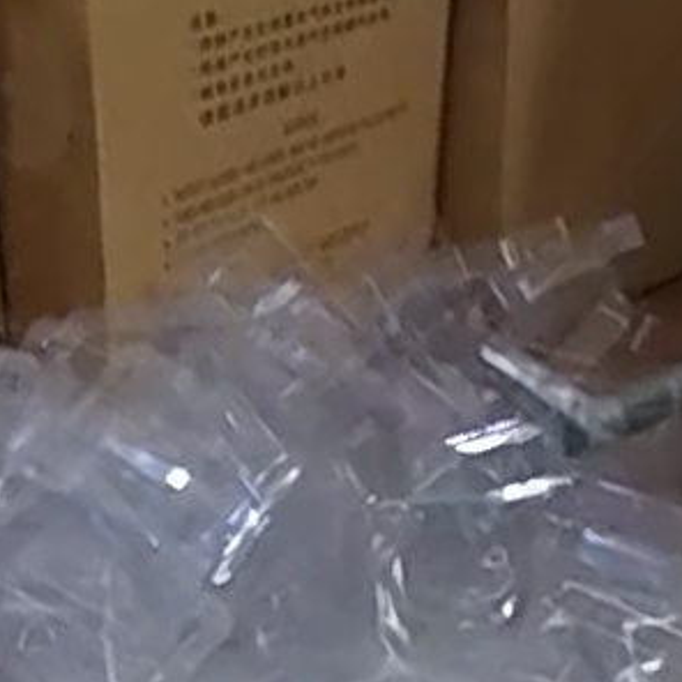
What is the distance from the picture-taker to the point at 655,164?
923 millimetres

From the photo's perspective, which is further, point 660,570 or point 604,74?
point 604,74

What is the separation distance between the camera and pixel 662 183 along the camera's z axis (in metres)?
0.94

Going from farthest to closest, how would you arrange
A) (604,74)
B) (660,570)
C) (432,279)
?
1. (604,74)
2. (432,279)
3. (660,570)

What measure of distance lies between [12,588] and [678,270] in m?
0.61

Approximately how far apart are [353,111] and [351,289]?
9.8 centimetres

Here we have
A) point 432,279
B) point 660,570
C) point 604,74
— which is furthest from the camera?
point 604,74

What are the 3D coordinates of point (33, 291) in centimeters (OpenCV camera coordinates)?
(-15.0, -2.4, 67.8)

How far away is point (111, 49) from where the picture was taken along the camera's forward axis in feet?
1.98

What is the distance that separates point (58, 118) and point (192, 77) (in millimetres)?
68

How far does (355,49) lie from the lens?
0.75 meters

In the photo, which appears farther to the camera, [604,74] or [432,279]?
[604,74]

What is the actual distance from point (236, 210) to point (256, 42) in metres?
0.09

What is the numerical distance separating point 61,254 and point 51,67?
92 mm

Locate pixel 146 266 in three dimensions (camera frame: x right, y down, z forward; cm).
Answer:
(-9.2, -3.5, 65.8)

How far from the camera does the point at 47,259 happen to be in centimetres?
66.4

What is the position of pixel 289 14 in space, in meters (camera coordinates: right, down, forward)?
(-0.026, -0.161, 0.693)

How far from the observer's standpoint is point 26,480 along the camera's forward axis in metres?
0.57

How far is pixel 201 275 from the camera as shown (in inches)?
27.33

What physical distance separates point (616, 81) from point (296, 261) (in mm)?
244

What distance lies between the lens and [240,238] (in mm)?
717

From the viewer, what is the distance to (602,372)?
738 mm
